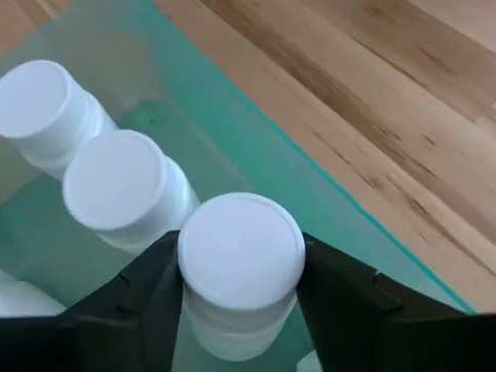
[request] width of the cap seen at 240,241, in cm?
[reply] 3.4cm
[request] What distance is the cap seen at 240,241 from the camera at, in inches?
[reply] 3.7in
